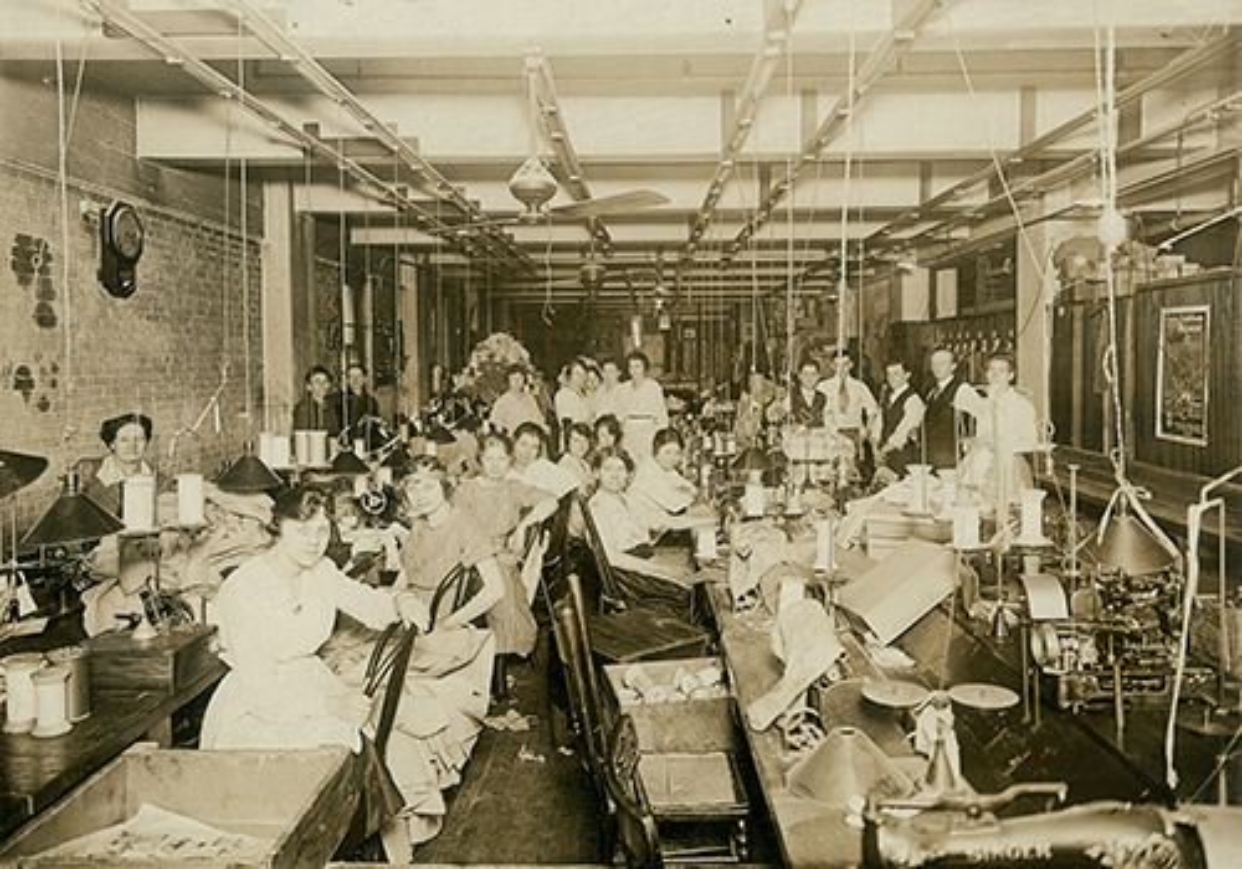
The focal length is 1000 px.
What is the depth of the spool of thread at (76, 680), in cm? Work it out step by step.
Edge pixels: (65, 646), (89, 716)
Real span ≈ 21.7 cm
Apparent span = sqrt((89 - 65)^2 + (716 - 646)^2) = 74 px
Depth = focal length * real span / apparent span = 1000 * 21.7 / 74 = 293.2 cm
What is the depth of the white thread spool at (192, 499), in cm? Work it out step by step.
Edge pixels: (190, 473), (191, 526)
Real span ≈ 21.8 cm
Apparent span = sqrt((191 - 190)^2 + (526 - 473)^2) = 53 px
Depth = focal length * real span / apparent span = 1000 * 21.8 / 53 = 411.3 cm
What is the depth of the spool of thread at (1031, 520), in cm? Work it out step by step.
Edge pixels: (1032, 488), (1031, 545)
Real span ≈ 20.0 cm
Apparent span = sqrt((1032 - 1031)^2 + (545 - 488)^2) = 57 px
Depth = focal length * real span / apparent span = 1000 * 20.0 / 57 = 350.9 cm
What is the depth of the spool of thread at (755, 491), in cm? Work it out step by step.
Edge pixels: (754, 469), (754, 518)
Real span ≈ 27.0 cm
Apparent span = 518 - 469 = 49 px
Depth = focal length * real span / apparent span = 1000 * 27.0 / 49 = 551.0 cm
